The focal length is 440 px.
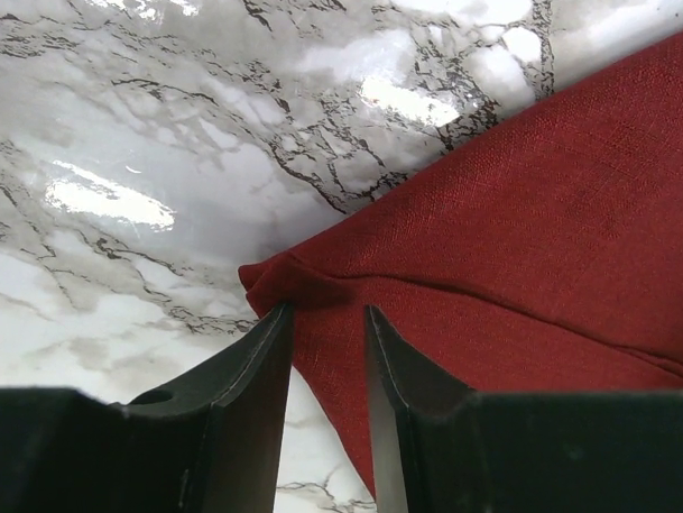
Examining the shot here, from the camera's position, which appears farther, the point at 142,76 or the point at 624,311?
the point at 624,311

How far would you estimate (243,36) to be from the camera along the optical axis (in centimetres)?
13.8

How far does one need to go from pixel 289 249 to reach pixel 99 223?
6.6 cm

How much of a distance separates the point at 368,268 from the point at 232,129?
2.71 inches

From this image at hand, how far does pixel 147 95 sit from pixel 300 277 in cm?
7.7

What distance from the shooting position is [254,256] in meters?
0.17

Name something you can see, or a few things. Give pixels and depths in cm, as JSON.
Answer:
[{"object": "napkin", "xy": [523, 209], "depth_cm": 17.6}]

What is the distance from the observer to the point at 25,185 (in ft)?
0.46

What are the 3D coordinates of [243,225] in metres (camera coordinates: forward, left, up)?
(0.164, 0.036, 0.012)

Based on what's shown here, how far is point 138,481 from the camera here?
0.04 meters

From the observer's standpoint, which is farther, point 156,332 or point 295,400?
point 295,400

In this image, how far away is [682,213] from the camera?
0.20m

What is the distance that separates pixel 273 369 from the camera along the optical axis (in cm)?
10.3

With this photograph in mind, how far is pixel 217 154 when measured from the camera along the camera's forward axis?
0.496 feet

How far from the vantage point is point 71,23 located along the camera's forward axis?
0.13m

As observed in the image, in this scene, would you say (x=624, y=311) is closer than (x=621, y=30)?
No

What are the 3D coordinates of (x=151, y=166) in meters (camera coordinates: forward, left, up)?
(0.148, 0.064, 0.030)

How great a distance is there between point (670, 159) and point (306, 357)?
0.561ft
